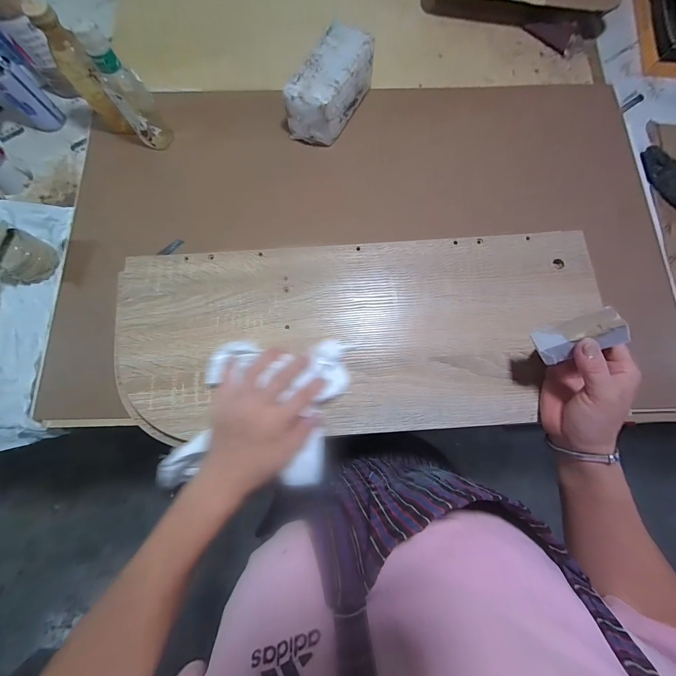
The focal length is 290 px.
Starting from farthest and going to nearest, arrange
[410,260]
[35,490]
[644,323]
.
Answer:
[35,490]
[644,323]
[410,260]

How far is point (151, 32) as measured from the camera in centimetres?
69.7

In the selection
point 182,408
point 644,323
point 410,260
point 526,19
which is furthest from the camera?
point 526,19

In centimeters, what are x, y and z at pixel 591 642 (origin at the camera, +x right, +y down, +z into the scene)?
(14.8, 17.8, 16.7)

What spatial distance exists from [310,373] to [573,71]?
1019 mm

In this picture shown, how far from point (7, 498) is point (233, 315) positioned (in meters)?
1.72

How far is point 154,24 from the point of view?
0.70 m

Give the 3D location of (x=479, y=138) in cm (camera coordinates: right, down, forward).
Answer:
(28.8, -40.7, 58.4)

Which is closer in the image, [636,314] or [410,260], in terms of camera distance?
[410,260]

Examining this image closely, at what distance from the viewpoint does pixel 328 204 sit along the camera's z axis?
756 millimetres

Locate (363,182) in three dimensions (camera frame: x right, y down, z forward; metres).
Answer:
(0.066, -0.397, 0.729)

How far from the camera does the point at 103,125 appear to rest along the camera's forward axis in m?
0.62

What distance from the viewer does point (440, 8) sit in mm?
738

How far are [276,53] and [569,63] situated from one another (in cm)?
74.4

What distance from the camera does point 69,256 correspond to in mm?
578

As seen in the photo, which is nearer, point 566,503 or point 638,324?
point 566,503

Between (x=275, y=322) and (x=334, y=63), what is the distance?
22.28 inches

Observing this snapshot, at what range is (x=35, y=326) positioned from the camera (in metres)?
0.57

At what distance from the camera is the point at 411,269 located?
36.9 centimetres

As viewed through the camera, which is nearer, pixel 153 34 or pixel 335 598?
pixel 335 598

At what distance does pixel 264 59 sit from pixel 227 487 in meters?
0.97

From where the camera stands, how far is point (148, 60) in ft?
2.16

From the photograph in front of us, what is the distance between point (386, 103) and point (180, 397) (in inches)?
30.42
